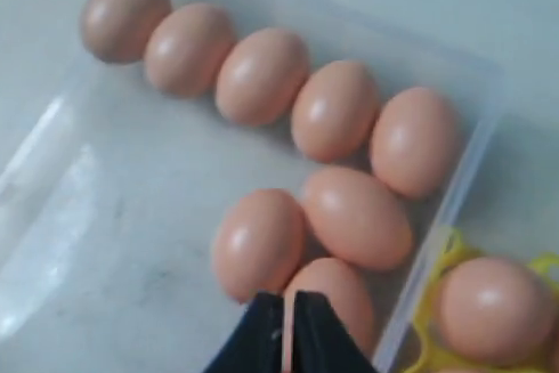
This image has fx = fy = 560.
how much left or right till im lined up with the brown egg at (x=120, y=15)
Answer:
I'd say 87 mm left.
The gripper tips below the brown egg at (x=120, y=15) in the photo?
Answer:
Yes.
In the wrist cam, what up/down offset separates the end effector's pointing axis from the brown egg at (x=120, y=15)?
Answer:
Go 50 mm up.
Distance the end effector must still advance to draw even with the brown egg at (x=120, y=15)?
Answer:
Still 207 mm.
